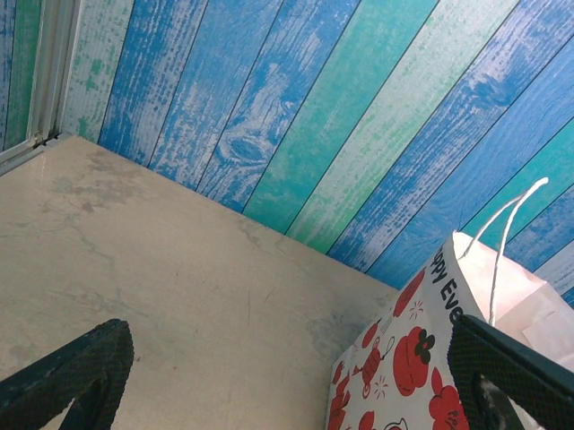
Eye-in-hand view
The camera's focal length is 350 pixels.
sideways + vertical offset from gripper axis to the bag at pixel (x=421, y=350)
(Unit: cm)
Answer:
11.0 cm right; 16.1 cm down
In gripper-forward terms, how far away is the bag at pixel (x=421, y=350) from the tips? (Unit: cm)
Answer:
13.9 cm
